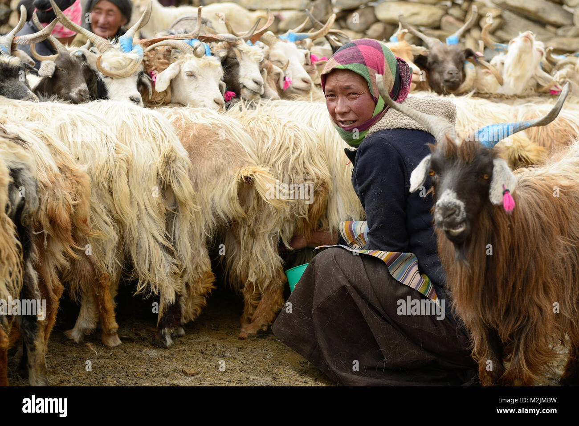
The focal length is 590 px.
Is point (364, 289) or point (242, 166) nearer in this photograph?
point (364, 289)

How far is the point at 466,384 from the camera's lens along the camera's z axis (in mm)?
2920

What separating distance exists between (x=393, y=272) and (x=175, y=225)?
158 cm

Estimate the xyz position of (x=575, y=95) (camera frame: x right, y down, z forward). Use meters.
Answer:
(3.54, -1.45, 7.26)

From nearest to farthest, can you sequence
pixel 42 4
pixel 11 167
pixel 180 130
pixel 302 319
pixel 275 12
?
pixel 11 167
pixel 302 319
pixel 180 130
pixel 42 4
pixel 275 12

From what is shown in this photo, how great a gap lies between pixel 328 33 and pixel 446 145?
17.8 feet

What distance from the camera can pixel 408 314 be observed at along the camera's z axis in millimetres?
2887

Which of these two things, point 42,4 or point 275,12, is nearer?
point 42,4

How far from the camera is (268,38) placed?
20.6 feet

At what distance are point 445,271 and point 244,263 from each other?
167 cm

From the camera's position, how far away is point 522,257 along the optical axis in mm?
2555

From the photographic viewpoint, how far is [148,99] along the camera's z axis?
5016mm

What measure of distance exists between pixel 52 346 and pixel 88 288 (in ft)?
1.46

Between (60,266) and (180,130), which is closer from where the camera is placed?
(60,266)

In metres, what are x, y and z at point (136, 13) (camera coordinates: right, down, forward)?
(-2.11, -2.75, 8.08)

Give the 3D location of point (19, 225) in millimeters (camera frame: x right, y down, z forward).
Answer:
(-1222, 56, 2654)

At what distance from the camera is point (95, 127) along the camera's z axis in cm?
356

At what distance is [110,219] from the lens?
3475mm

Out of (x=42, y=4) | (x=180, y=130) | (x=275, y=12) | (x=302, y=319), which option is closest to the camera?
(x=302, y=319)

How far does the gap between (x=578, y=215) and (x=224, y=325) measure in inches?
98.7

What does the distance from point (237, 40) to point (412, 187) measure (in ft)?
11.1

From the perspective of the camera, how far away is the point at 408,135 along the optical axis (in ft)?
9.65
